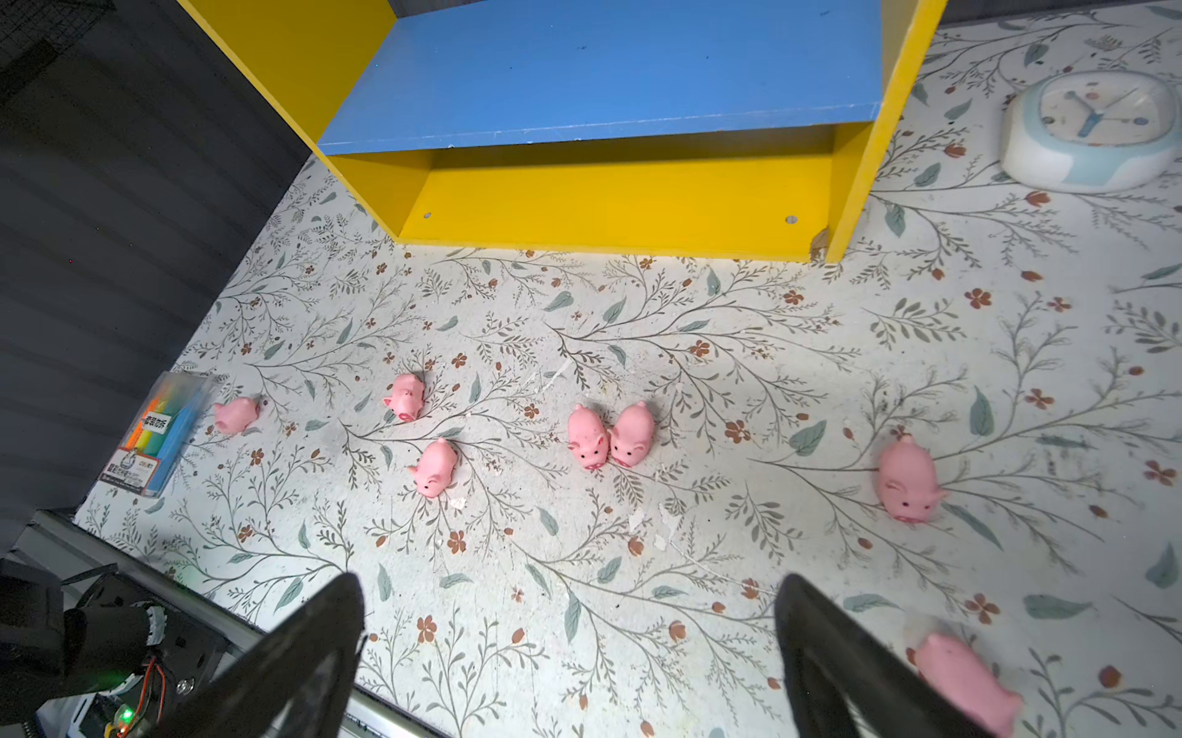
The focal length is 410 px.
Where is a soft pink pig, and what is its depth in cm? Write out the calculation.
Location: (634, 426)
Opposite edges: (616, 461), (648, 410)
Size in pixels = sqrt((648 - 616)**2 + (461 - 410)**2) = 60 px
Physical size ~ 4.6 cm
Distance = focal length * physical size / size in pixels = 410 * 4.6 / 60 = 31.4 cm
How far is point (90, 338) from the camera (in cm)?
56.0
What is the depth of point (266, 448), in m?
0.465
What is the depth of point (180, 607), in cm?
40.8
